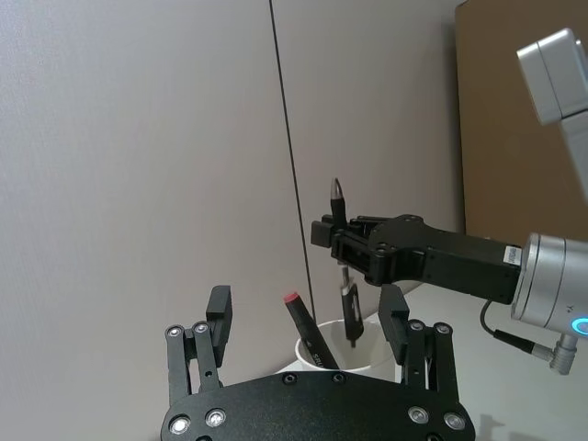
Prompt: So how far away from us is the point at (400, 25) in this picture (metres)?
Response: It's about 0.616 metres away.

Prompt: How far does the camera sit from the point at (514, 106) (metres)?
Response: Roughly 0.617 metres from the viewpoint.

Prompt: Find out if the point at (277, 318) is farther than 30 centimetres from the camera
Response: yes

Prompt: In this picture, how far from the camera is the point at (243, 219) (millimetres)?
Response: The camera is 444 millimetres from the point at (243, 219).

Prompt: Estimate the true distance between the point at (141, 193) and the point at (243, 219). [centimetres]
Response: I'd say 12.4 centimetres.

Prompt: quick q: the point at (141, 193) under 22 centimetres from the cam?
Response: no

